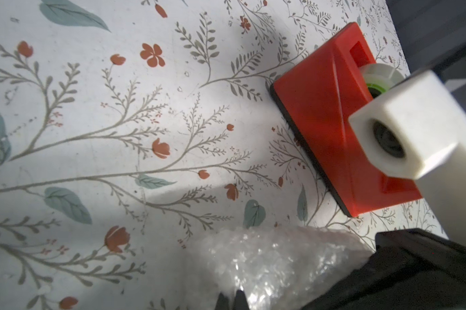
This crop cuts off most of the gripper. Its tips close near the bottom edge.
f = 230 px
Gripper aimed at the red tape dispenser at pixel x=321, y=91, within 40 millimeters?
no
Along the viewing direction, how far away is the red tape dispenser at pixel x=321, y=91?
approx. 180 millimeters
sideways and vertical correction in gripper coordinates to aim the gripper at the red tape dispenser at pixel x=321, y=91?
73 millimeters right / 62 millimeters up
